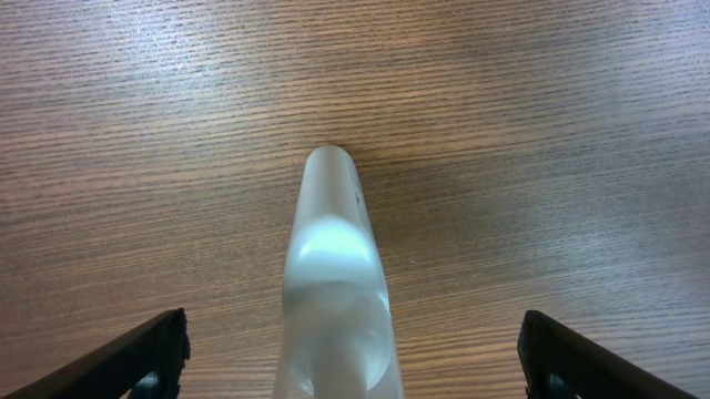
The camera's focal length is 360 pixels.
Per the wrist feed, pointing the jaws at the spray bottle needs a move up.
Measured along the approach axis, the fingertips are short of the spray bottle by 0.7 centimeters.
